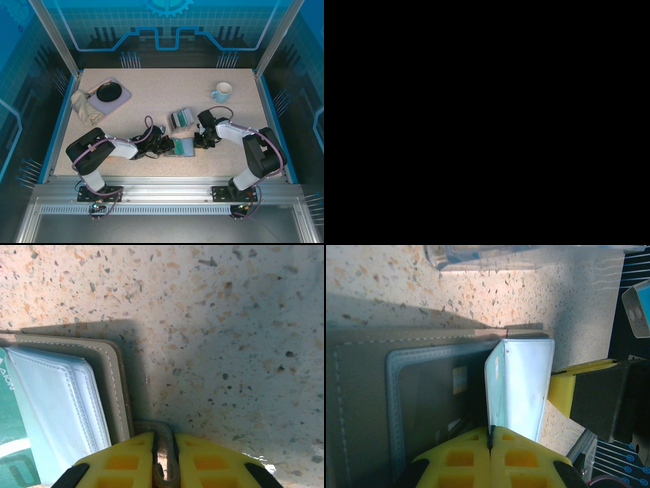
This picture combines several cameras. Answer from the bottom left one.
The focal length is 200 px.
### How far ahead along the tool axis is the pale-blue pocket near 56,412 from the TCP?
0.6 cm.

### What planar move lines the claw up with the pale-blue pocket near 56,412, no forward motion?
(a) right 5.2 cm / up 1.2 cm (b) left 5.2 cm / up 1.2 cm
(b) left 5.2 cm / up 1.2 cm

